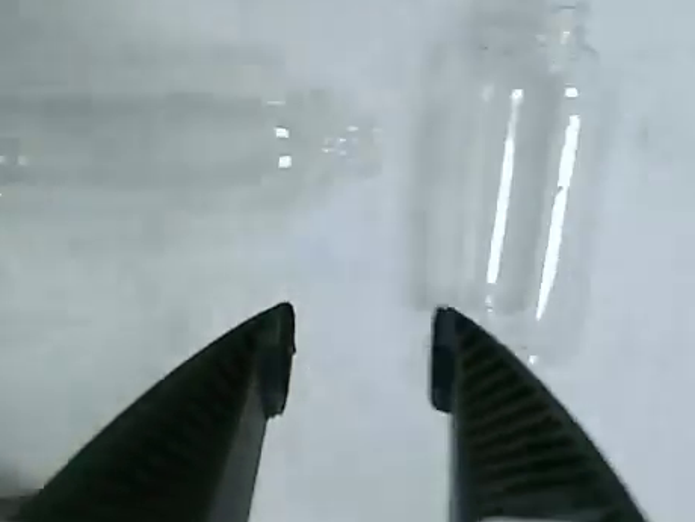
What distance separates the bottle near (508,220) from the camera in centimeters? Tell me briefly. Looks like 23.2 centimeters.
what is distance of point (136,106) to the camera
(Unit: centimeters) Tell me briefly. Estimated at 21.2 centimeters.
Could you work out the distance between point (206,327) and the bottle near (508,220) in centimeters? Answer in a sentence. The distance is about 11.0 centimeters.
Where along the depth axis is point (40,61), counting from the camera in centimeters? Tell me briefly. Depth: 20.6 centimeters.
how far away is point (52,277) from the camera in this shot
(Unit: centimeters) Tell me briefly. 22.4 centimeters, roughly.
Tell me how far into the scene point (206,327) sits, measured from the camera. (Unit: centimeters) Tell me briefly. Close to 23.4 centimeters.
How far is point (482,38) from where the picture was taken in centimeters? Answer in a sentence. I'd estimate 21.6 centimeters.
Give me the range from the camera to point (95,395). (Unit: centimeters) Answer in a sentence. The depth is 23.7 centimeters.
